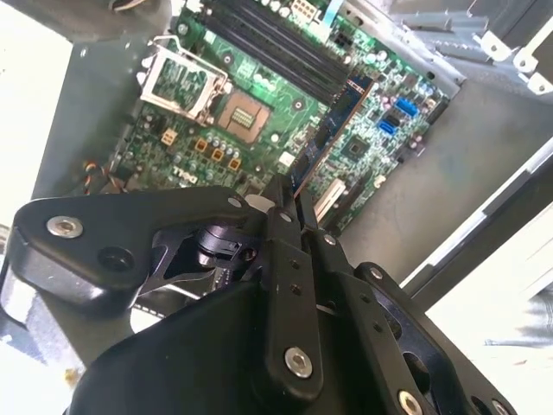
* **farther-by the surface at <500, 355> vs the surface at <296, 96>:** 52.6cm.
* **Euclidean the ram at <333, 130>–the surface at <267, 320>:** 9.6cm.
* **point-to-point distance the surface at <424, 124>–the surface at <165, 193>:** 29.9cm.
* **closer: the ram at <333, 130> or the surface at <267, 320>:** The surface at <267, 320>.
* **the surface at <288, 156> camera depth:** 34.6cm.
